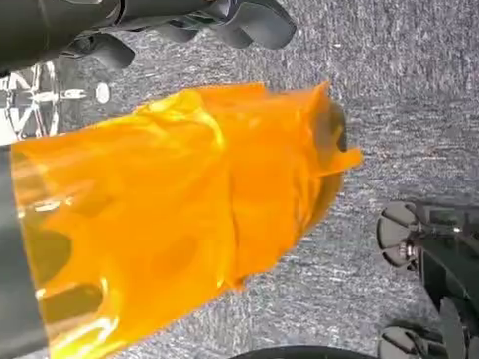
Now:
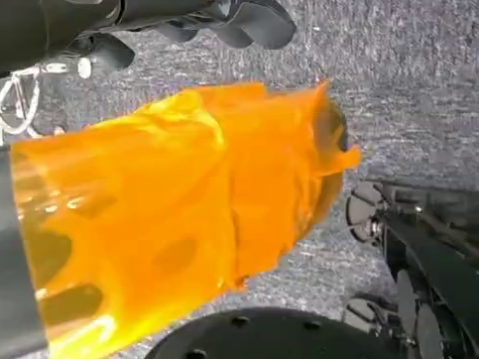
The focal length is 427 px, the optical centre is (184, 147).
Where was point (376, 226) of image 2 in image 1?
[411, 249]
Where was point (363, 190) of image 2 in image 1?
[394, 211]
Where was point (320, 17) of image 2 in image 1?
[341, 33]
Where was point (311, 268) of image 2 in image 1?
[342, 294]
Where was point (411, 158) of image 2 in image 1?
[444, 175]
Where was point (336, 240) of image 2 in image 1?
[368, 264]
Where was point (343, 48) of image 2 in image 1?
[366, 64]
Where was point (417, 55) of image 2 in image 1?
[445, 68]
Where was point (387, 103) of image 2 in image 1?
[415, 119]
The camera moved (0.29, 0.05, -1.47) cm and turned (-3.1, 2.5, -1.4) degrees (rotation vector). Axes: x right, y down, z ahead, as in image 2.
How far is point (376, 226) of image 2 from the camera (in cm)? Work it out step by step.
Match in image 1: (411, 249)
Lens distortion: small
With the camera's turn undone = (411, 249) rotated by (3.1, -2.5, 1.4) degrees = (383, 228)
Parallax in x = 383 - 376 = 7 px, too small to triangulate
Estimated depth ≈ 55.1 cm
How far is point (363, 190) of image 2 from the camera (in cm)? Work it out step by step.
Match in image 1: (394, 211)
Lens distortion: small
With the camera's turn undone = (394, 211) rotated by (3.1, -2.5, 1.4) degrees = (369, 191)
Parallax in x = 369 - 363 = 6 px, too small to triangulate
Estimated depth ≈ 61.1 cm
